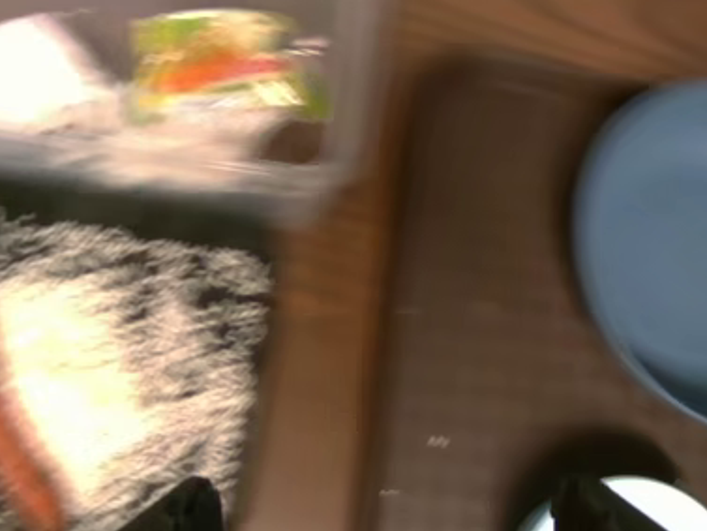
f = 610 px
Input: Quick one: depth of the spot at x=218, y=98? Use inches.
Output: About 12.8 inches from the camera.
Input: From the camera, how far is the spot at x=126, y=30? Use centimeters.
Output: Its depth is about 35.4 centimeters.
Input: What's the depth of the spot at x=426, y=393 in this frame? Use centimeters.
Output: Estimated at 33.2 centimeters.
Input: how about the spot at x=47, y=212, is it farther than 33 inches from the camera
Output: no
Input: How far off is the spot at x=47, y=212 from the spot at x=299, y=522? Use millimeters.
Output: About 210 millimeters.
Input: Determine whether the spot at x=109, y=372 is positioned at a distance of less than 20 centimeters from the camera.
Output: no
